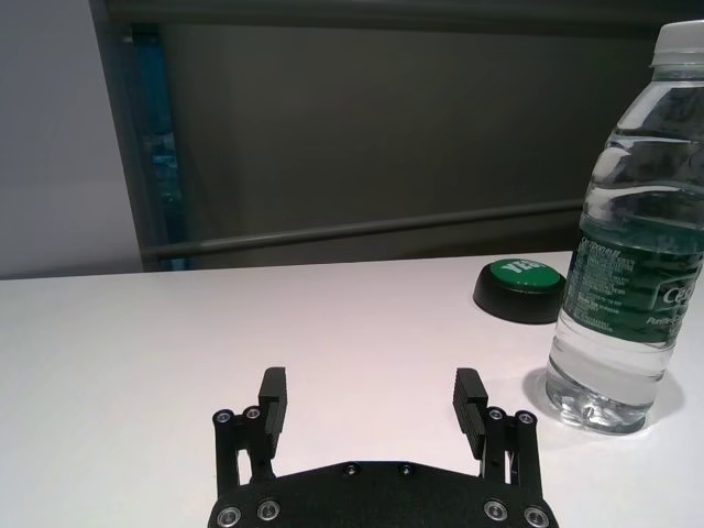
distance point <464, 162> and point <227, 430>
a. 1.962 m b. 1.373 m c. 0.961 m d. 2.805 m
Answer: c
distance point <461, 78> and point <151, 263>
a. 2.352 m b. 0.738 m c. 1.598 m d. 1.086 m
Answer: b
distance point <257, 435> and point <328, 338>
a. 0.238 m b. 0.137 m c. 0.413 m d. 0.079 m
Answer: a
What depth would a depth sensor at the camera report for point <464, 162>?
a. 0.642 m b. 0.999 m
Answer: b
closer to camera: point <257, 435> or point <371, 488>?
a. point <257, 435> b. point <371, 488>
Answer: b
